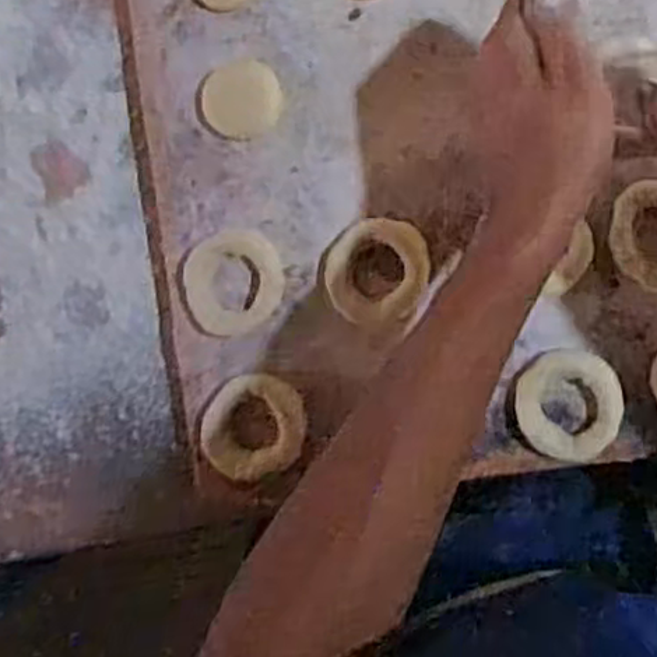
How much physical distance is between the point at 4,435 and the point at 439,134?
341 mm

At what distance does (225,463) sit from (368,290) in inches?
5.11

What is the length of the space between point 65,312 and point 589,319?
0.327m

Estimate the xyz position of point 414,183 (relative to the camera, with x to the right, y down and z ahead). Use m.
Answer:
(0.049, -0.083, 0.524)

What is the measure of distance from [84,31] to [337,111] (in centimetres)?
17.9

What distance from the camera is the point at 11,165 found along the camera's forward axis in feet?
2.024

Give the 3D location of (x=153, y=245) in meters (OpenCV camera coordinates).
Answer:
(-0.106, -0.054, 0.594)

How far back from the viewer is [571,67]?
1.244 feet

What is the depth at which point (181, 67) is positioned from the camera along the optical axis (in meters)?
0.551

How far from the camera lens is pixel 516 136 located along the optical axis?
39.2cm

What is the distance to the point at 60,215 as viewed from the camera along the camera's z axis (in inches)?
24.11

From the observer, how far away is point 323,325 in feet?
1.787

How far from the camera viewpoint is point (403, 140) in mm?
522

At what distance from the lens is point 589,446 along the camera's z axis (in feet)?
1.664

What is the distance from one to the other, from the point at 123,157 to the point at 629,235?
0.318 m

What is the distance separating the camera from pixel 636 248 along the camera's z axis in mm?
484

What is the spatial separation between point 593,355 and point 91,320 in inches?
12.34

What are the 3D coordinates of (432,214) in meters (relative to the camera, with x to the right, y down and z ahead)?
(0.059, -0.065, 0.517)
